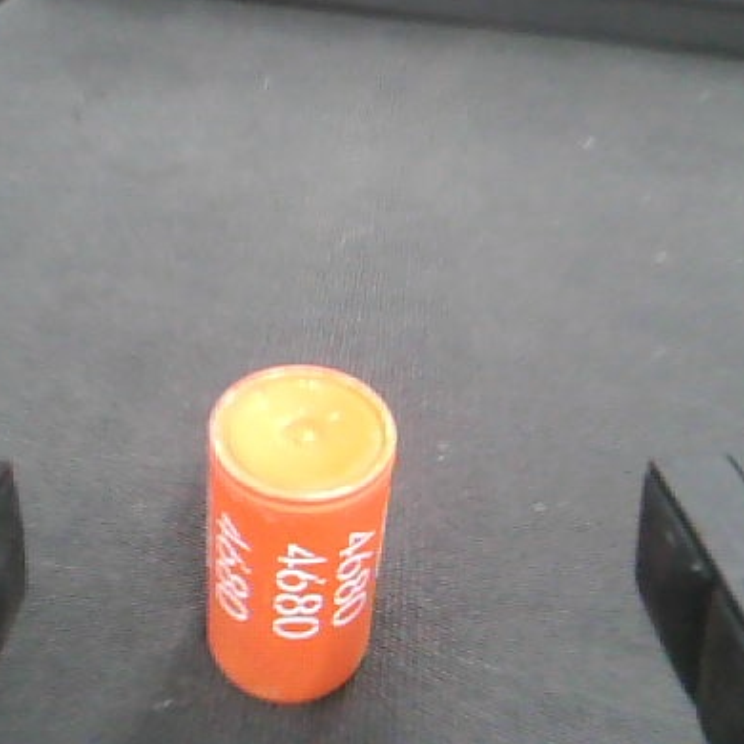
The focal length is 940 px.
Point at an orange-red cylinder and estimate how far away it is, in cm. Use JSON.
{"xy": [298, 535], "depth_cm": 21.2}
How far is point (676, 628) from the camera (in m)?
0.10
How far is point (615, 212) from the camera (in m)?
0.49
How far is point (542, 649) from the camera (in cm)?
27.4
